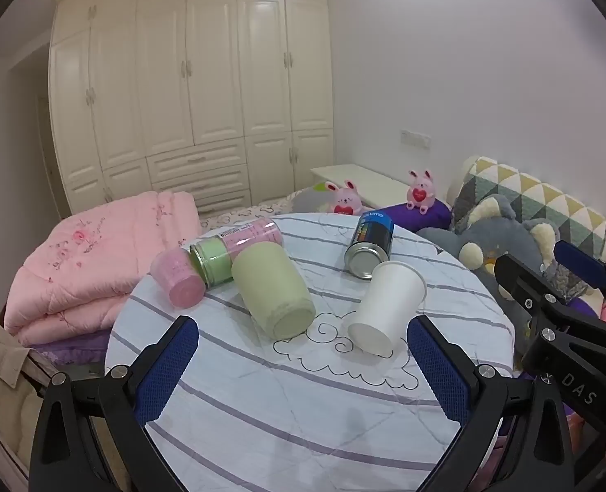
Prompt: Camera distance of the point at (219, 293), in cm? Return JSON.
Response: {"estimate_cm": 33.6}

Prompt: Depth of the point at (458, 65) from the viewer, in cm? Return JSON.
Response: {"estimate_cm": 81.4}

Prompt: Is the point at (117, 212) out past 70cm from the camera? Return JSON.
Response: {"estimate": true}

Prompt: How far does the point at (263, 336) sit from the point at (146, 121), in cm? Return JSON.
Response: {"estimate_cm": 186.6}

